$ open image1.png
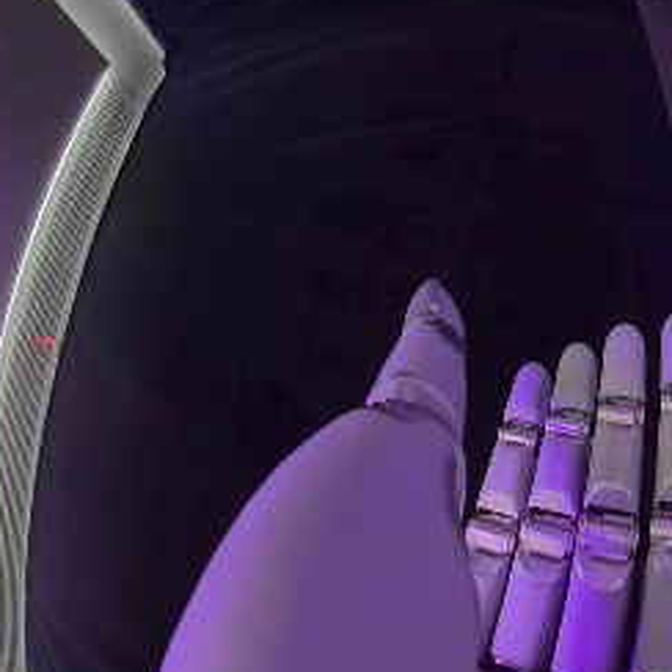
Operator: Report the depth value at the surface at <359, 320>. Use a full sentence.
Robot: The camera is separated from the surface at <359, 320> by 724 millimeters.
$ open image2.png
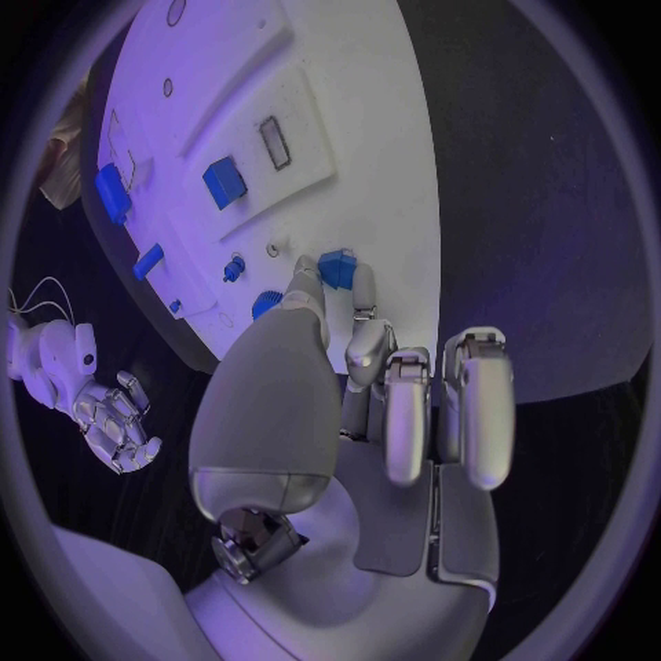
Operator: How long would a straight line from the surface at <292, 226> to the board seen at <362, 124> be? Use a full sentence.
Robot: The segment joining the surface at <292, 226> and the board seen at <362, 124> has a length of 71 millimeters.
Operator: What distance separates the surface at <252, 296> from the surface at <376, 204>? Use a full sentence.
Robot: distance from the surface at <252, 296> to the surface at <376, 204> is roughly 136 millimeters
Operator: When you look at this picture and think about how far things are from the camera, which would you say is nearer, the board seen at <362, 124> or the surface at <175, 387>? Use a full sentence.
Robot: Comparing the board seen at <362, 124> with the surface at <175, 387>, the nearer to the camera is the board seen at <362, 124>.
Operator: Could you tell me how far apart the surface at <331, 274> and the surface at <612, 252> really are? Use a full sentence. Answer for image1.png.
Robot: In the real scene, the surface at <331, 274> and the surface at <612, 252> are separated by 536 millimeters, point to point.
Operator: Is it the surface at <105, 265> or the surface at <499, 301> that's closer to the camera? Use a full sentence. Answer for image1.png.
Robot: Of the two, the surface at <105, 265> and the surface at <499, 301>, the one nearest the camera is the surface at <499, 301>.
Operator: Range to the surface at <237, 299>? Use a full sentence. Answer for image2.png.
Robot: Along the camera's viewing axis, the surface at <237, 299> is 189 millimeters out.
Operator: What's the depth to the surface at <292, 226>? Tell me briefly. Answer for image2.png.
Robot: The surface at <292, 226> sits 123 millimeters from the camera.
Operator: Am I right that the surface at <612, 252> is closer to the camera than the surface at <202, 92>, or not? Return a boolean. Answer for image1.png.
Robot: true
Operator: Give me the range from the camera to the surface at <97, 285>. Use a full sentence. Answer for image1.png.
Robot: The distance from the camera to the surface at <97, 285> is 1131 millimeters.
